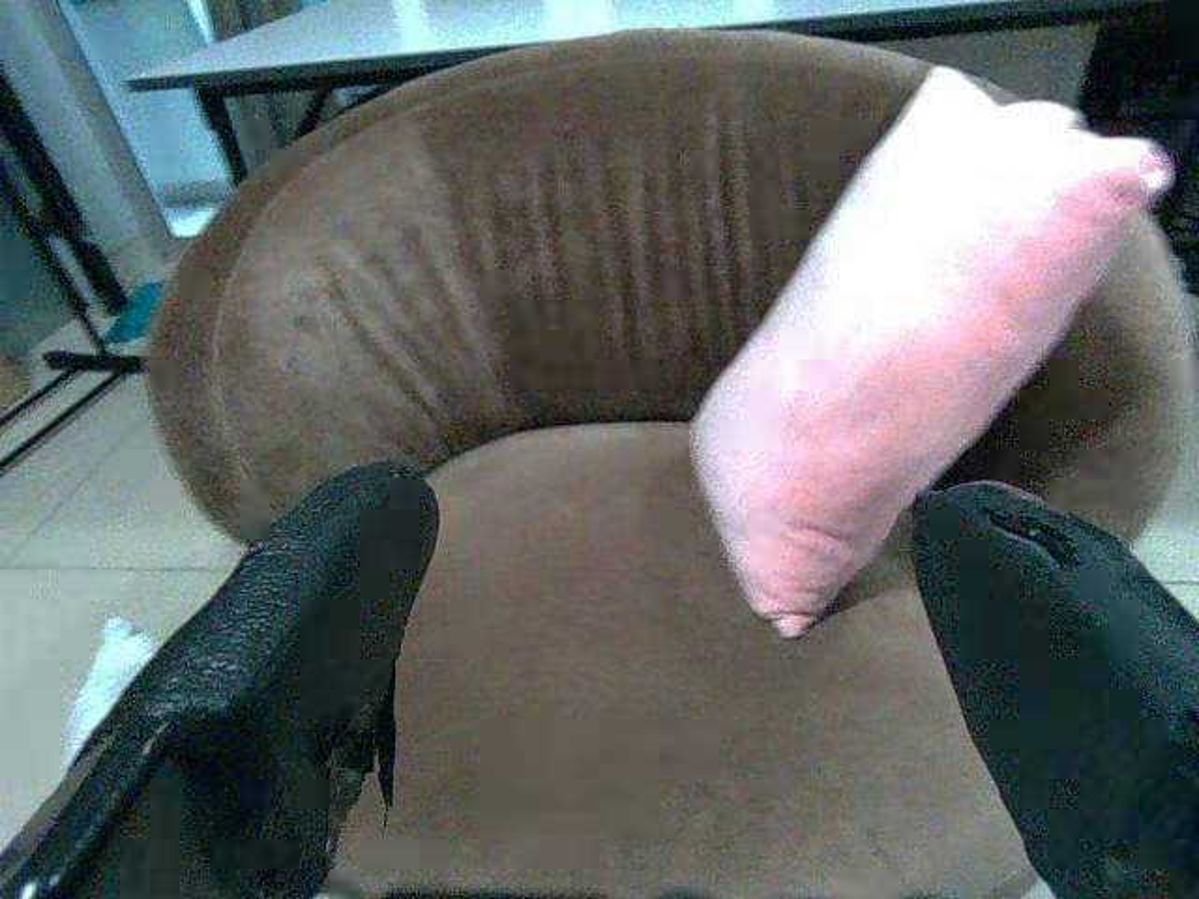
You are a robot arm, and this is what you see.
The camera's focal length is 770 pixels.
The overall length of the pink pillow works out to thirty-eight centimetres.
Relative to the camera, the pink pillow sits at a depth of forty-eight centimetres.
